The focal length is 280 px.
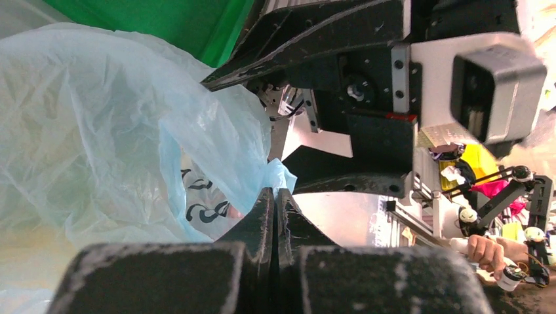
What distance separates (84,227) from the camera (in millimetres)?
219

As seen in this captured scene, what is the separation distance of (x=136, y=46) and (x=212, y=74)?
6.8 cm

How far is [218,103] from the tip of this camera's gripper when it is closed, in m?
0.073

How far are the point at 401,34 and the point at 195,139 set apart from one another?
5.11 inches

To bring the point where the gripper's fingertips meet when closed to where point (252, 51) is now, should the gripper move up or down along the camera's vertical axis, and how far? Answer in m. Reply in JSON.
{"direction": "up", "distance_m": 0.088}

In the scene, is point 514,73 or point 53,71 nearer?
point 514,73

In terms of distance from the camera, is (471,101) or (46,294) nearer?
(471,101)

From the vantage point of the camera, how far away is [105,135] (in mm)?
207

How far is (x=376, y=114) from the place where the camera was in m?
0.205

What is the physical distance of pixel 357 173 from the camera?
0.214 metres

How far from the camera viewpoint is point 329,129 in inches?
10.07

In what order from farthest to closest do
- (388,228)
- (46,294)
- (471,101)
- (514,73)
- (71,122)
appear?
(388,228) → (46,294) → (71,122) → (471,101) → (514,73)

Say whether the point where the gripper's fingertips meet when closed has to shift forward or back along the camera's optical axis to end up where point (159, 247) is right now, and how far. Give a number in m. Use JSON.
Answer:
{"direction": "back", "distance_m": 0.115}

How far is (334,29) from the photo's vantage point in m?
0.158

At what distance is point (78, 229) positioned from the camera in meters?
0.219

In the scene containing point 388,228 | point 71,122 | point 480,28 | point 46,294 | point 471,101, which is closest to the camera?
point 471,101

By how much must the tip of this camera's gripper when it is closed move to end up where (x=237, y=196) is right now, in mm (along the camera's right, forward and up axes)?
(-23, 14, -4)

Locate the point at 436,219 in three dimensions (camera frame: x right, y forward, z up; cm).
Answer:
(50.6, 90.7, -20.1)

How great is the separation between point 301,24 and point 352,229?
0.519 meters

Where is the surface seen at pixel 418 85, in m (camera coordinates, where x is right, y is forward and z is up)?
(0.090, 0.182, 0.047)

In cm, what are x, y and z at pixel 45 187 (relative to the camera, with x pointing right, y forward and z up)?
(-18.1, 21.5, -2.3)

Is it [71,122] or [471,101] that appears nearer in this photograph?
[471,101]

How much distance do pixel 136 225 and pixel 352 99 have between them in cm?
19.6

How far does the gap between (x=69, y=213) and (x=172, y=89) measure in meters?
0.133

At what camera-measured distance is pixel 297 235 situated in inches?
3.28

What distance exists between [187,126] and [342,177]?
11.8cm

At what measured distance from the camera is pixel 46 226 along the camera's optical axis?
8.64 inches
